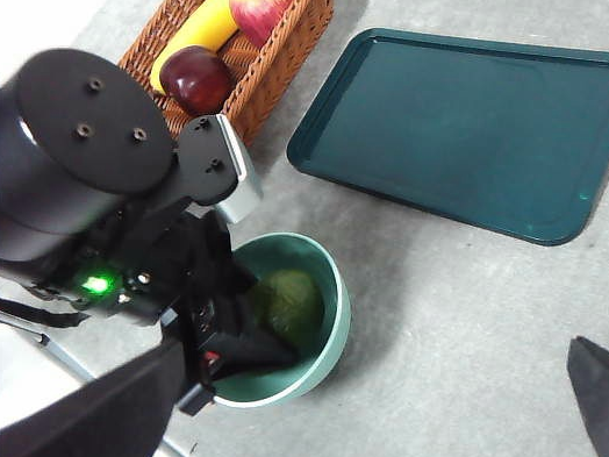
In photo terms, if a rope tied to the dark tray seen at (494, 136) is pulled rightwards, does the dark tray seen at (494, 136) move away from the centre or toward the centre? Away from the centre
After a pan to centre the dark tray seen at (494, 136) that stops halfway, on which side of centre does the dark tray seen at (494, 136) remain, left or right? Right
